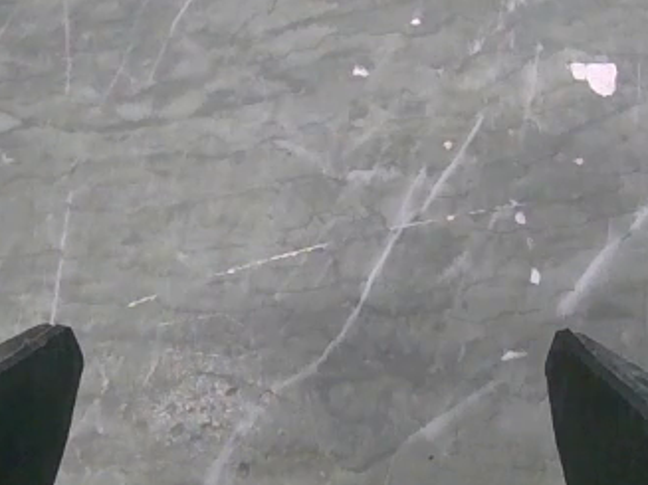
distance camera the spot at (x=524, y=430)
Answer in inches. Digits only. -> 7.4
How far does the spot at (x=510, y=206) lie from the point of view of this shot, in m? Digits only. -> 0.212
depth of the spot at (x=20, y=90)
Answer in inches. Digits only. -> 9.6
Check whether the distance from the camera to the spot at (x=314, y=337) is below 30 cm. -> Yes
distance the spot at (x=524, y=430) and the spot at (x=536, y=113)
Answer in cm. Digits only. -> 8.5
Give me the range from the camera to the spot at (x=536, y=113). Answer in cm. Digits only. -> 22.4
